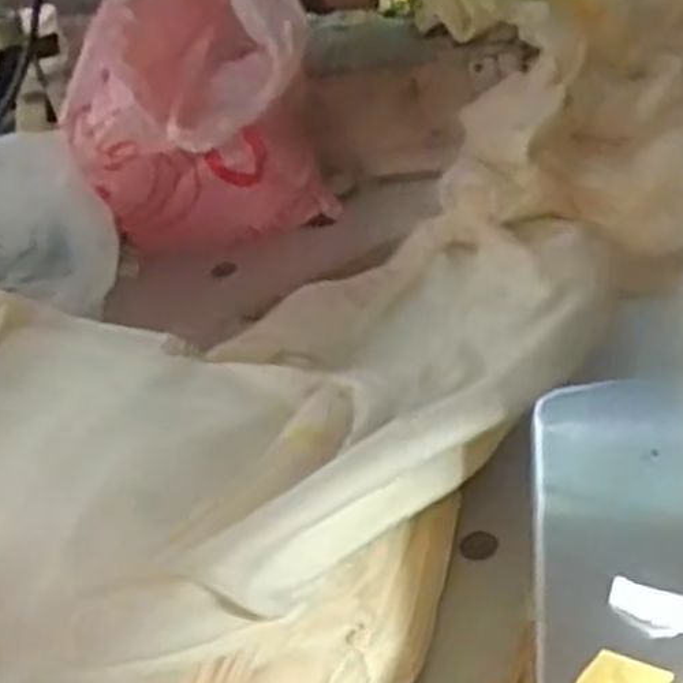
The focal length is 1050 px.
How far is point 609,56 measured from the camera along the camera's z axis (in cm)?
102.7

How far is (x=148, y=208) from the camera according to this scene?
3.002 feet

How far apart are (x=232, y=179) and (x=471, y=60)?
22.8 centimetres

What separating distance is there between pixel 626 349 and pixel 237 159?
37.1cm

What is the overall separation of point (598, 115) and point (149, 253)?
0.396m

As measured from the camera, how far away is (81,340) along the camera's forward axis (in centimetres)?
72.2

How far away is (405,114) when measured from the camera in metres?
0.990

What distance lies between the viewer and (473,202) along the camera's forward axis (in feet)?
2.828

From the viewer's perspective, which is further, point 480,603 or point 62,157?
point 62,157

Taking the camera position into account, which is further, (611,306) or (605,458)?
(611,306)

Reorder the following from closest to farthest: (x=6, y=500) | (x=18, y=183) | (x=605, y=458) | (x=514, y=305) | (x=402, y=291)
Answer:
(x=605, y=458) < (x=6, y=500) < (x=514, y=305) < (x=402, y=291) < (x=18, y=183)

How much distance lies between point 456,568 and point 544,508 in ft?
0.434

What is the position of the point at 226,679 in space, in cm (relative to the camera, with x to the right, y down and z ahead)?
(-5.2, 15.1, 46.3)

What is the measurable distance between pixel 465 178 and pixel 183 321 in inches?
9.94

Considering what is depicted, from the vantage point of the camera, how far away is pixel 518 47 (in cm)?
94.5

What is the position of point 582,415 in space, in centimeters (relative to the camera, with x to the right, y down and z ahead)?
(12.2, 3.7, 52.4)

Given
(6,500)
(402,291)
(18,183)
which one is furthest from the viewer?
(18,183)

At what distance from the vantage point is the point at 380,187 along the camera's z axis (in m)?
1.008

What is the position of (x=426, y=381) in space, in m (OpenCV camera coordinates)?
(0.054, 0.026, 0.656)

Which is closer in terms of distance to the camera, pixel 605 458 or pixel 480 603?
pixel 605 458

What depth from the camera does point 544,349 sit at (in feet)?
2.138

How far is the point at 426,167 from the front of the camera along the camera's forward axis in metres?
1.012

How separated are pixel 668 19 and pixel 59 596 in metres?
0.842
